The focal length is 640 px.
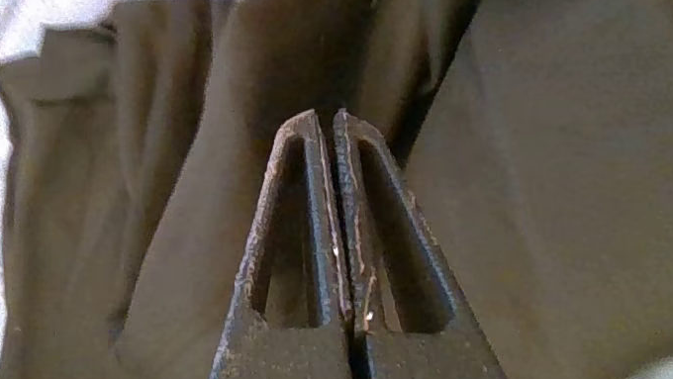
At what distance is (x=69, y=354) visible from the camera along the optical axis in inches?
15.88

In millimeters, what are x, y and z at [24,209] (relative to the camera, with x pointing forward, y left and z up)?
(435, 225, -15)

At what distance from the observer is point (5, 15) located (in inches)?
20.14

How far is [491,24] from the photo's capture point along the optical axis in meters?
0.31

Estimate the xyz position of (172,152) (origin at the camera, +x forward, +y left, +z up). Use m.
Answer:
(0.389, 0.104, 0.023)

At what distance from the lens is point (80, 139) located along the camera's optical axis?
1.411ft

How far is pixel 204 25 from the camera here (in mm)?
413

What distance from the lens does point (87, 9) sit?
477mm

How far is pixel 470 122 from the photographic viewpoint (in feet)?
1.01

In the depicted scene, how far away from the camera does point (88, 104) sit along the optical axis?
43.5 cm

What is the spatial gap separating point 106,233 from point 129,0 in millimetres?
163

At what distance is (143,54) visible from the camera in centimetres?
40.7

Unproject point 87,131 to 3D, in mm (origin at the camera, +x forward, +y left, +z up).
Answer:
(431, 177, 41)
